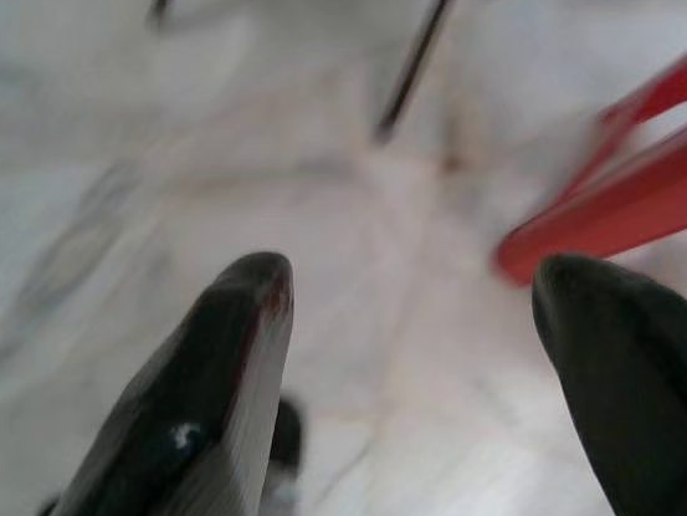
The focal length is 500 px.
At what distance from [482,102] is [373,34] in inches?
8.52

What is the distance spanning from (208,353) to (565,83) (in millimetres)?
927

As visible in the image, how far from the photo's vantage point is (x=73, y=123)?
2.641 feet

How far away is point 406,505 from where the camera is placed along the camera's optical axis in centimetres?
64.8

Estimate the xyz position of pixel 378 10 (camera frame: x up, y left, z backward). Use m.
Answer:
(0.421, -0.058, -0.859)

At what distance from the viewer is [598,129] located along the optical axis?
0.829 m

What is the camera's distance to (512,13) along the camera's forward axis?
867 mm

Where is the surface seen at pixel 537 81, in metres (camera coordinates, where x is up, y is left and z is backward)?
(0.295, -0.323, -0.848)

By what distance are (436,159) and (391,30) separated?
0.239 metres

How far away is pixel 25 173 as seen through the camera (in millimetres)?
788

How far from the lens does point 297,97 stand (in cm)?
82.8

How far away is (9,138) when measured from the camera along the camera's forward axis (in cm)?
79.9

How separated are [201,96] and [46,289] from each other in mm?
380

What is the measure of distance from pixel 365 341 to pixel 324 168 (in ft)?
0.931

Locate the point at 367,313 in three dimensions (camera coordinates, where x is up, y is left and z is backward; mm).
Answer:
(-79, -32, -720)

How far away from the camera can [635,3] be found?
2.855 ft

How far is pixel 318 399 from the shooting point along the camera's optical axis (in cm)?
67.4

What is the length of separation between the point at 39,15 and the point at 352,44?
52.3 cm
